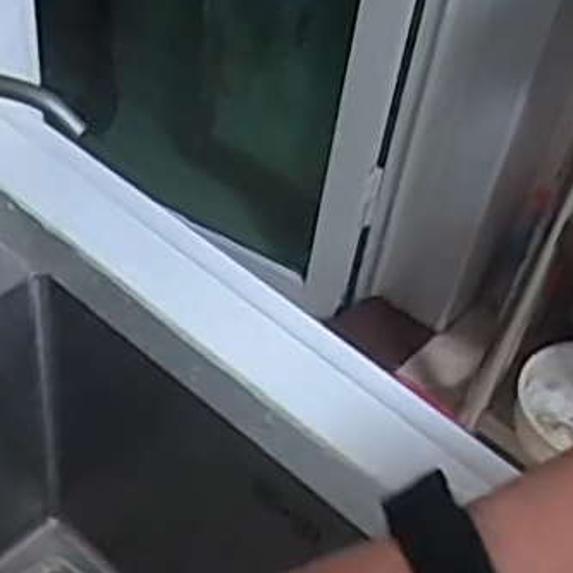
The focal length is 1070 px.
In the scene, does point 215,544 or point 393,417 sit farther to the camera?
point 215,544

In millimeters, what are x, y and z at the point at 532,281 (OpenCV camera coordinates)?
(313, -3, 1402)

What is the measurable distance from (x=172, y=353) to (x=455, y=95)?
104.7cm

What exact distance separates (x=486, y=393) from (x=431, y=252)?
0.31 meters

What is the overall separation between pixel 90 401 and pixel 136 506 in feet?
0.29

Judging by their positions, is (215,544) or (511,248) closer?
(215,544)

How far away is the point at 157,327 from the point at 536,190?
1.17 m

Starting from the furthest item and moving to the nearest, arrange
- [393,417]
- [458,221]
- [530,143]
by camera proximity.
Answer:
[458,221]
[530,143]
[393,417]

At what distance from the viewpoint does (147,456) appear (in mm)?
680

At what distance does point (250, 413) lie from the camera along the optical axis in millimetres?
507

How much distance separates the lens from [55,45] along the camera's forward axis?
2.36m

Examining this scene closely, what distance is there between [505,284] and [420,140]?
327 millimetres

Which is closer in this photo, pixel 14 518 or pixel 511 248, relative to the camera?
pixel 14 518

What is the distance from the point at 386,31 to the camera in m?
1.45

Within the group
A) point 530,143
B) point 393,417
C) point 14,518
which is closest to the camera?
point 393,417

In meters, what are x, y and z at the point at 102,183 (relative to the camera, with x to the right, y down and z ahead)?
(-0.103, -0.057, 0.604)

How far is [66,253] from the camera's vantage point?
0.58 meters

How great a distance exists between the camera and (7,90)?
456 millimetres

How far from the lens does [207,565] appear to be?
716mm

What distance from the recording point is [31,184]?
1.950ft

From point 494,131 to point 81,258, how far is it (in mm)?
1060

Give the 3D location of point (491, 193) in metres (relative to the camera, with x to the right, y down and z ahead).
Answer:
(0.302, -0.133, 1.645)

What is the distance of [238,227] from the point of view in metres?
2.15
